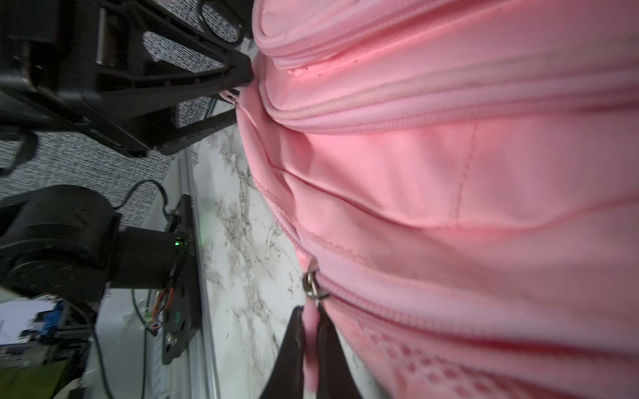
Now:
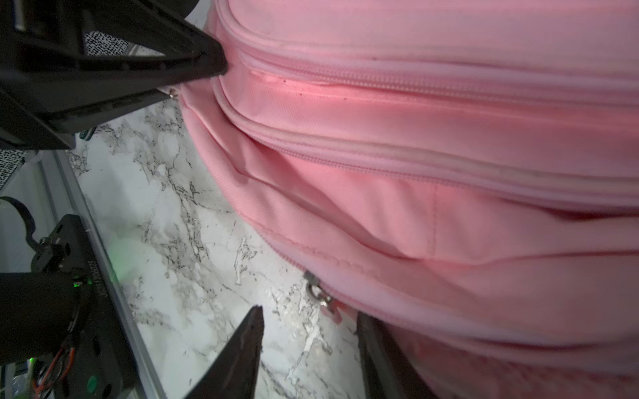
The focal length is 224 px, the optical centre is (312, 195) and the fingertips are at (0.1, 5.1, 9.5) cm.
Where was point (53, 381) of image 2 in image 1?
[162, 309]
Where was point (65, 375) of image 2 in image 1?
[167, 306]
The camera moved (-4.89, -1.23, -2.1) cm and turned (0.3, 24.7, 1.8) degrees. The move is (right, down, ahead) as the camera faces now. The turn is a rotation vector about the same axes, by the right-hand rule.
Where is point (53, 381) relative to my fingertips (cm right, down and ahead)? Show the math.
Same point in image 1: (162, 309)
Lens distortion: small
Corrected for the turn = (162, 309) rotated by (-0.3, -24.7, -1.8) degrees = (-47, 387)
Parallax in x = -47 - 53 = -100 px
Pixels from centre = -47 - 312 = -359 px
Depth = (focal length * move right - pixels from centre * move ahead) / parallax = (224 * (-4.89) - (-359) * (-2.1)) / (-100) = (-1095.36 - 753.9) / (-100) = -1849.26 / (-100) = 18.5 cm
Right of the camera ~ -21.5 cm
Down from the camera ~ 14.4 cm
From the fingertips = (right, down, depth) - fingertips = (-21.5, 14.4, 18.5) - (0.1, 5.1, 9.5) = (-21.6, 9.3, 9.0) cm
If I closed now, would that point be between the fingertips? no
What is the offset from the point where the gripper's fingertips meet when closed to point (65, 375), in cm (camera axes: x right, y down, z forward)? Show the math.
Same point in image 1: (167, 306)
Lens distortion: small
Corrected for the turn = (167, 306) rotated by (-0.3, -24.7, -1.8) degrees = (-35, 379)
Parallax in x = -35 - 65 = -100 px
Pixels from centre = -35 - 312 = -347 px
Depth = (focal length * move right - pixels from centre * move ahead) / parallax = (224 * (-4.89) - (-347) * (-2.1)) / (-100) = (-1095.36 - 728.7) / (-100) = -1824.06 / (-100) = 18.2 cm
Right of the camera ~ -20.1 cm
Down from the camera ~ 13.7 cm
From the fingertips = (right, down, depth) - fingertips = (-20.1, 13.7, 18.2) - (0.1, 5.1, 9.5) = (-20.2, 8.6, 8.7) cm
If I closed now, would that point be between the fingertips? no
